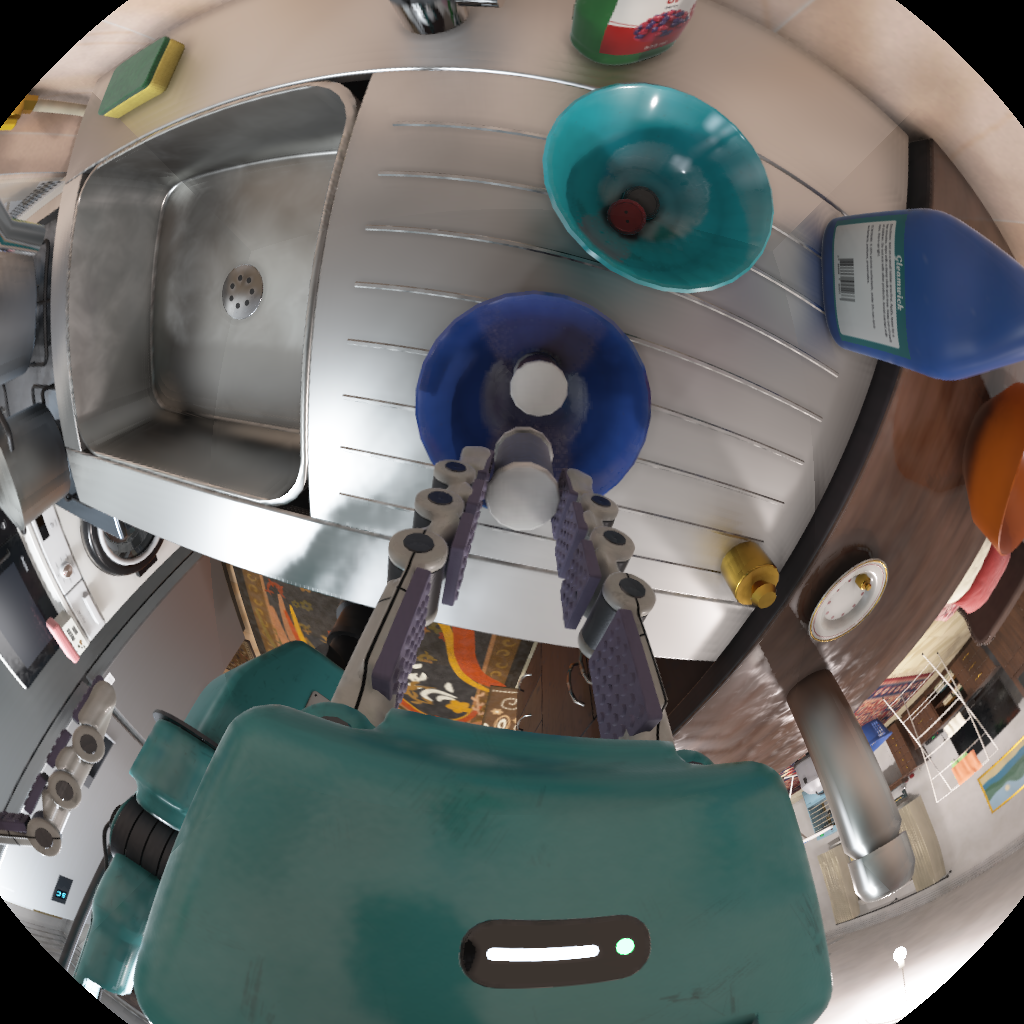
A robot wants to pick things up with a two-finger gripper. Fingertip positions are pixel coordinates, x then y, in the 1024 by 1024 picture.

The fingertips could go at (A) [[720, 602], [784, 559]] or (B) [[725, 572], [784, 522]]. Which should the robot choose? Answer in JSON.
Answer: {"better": "A", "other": "slips"}

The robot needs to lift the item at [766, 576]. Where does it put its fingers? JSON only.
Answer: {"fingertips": [[720, 596], [779, 551]]}

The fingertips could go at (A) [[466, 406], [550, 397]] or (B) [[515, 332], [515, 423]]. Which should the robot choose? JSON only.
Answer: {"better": "B", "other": "finger_hits_object"}

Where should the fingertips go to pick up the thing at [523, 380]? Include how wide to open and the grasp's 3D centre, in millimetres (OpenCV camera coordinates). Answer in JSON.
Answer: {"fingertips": [[495, 385], [580, 374]], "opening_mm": 50, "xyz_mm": [15, -77, 216]}

